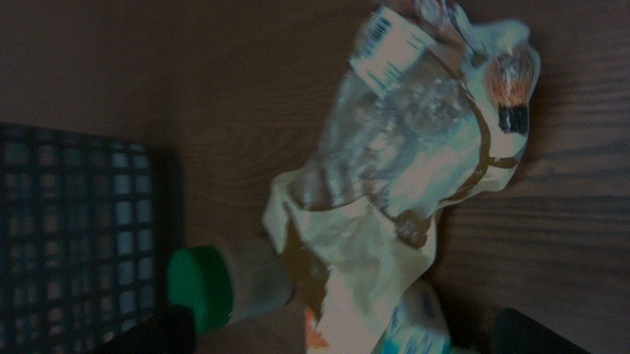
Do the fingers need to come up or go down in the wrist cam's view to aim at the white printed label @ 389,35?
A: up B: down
A
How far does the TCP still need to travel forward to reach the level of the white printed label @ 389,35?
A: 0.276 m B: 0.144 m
B
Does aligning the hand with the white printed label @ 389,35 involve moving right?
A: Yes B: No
A
